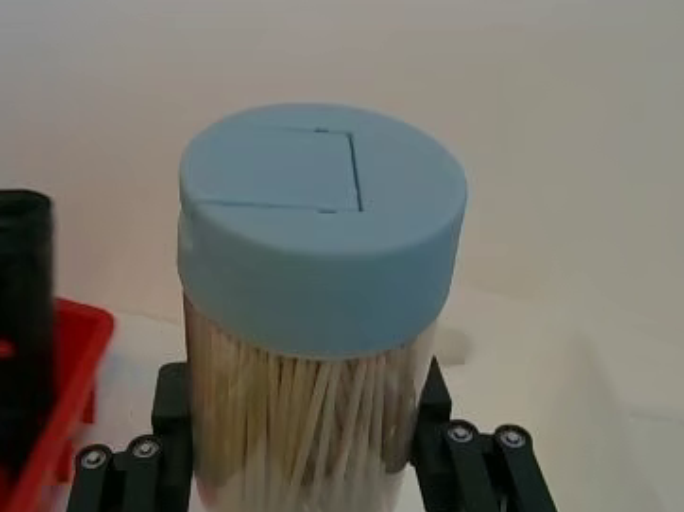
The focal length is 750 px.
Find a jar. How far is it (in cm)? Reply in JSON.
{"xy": [324, 210], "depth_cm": 10.7}
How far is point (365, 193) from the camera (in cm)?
11.1
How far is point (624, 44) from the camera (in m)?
0.445
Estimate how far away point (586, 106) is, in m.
0.463
